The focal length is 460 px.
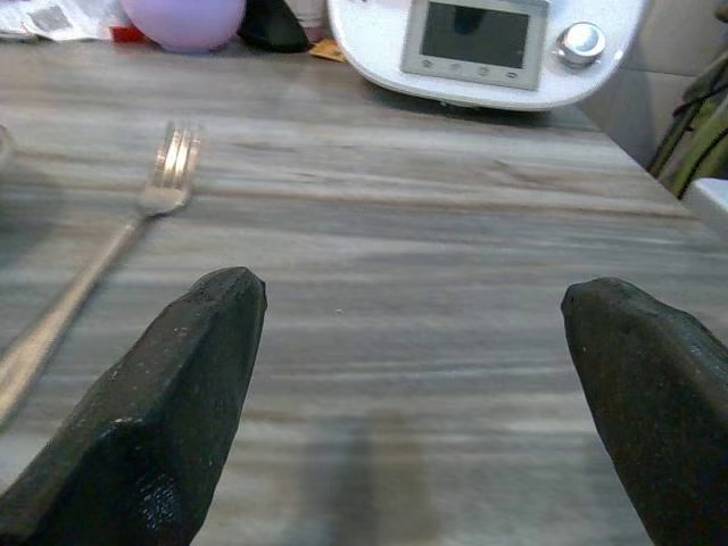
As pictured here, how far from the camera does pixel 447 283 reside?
0.21 m

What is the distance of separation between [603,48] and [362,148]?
23.1 centimetres

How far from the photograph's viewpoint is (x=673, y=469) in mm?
67

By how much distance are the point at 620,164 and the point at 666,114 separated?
0.48 meters

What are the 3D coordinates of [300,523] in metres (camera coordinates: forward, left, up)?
(0.117, 0.016, -0.065)

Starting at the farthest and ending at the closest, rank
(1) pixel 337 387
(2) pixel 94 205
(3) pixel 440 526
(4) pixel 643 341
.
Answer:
(2) pixel 94 205, (1) pixel 337 387, (3) pixel 440 526, (4) pixel 643 341

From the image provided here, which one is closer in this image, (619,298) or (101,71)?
(619,298)

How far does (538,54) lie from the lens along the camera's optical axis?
0.40 m

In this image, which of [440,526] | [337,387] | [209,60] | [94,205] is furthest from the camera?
[209,60]

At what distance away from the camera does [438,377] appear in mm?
162

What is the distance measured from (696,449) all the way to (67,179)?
0.29 meters

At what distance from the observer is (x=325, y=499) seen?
0.404 feet

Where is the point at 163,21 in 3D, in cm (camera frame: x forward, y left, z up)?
(49.8, 21.5, 26.5)

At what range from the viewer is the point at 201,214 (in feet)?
0.78

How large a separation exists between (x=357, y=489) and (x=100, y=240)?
0.16 m

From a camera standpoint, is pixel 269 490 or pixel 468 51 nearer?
pixel 269 490

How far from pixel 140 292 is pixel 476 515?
0.473 ft

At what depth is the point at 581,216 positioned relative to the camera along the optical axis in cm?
28.0

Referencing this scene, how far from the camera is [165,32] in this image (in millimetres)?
508

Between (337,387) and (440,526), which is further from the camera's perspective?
(337,387)

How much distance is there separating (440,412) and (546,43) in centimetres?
37.2

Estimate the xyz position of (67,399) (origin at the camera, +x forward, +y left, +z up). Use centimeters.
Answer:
(14.0, 9.0, -4.0)

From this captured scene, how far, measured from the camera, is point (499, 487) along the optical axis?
13.1 centimetres
